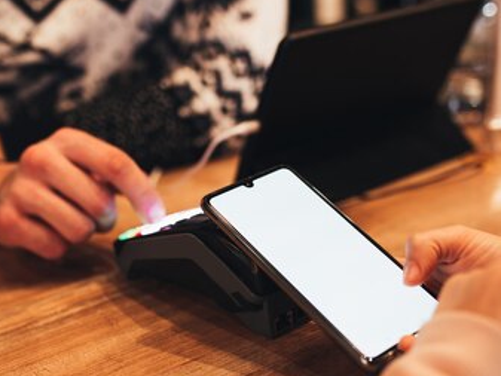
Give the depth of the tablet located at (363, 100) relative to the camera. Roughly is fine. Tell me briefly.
Looks like 0.97 m.
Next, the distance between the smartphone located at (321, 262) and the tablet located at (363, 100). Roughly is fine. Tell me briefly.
Roughly 0.24 m in a straight line.
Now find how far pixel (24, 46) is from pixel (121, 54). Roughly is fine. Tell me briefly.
About 0.10 m apart.
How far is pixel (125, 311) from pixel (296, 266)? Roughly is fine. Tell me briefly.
Looks like 0.14 m.
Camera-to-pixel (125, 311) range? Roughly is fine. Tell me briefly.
Estimated at 0.84 m.
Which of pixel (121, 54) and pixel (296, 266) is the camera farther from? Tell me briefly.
Looks like pixel (121, 54).
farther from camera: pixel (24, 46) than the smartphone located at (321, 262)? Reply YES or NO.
YES
